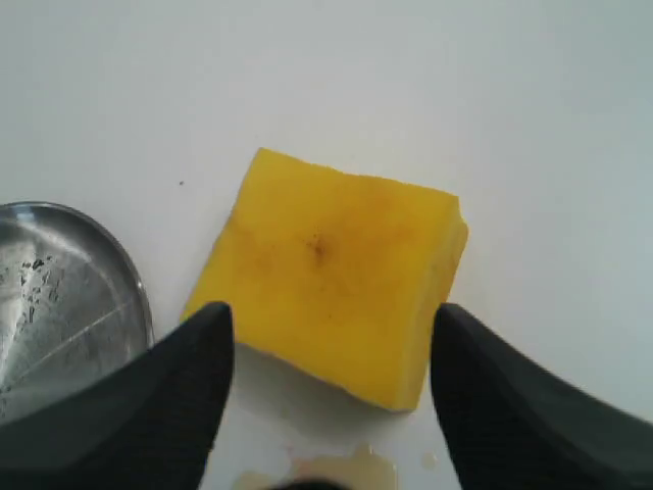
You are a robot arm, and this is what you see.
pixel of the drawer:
can't see any drawer
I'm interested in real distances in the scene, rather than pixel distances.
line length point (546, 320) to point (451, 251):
6 centimeters
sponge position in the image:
(332, 264)
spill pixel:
(330, 472)
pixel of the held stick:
not in this picture
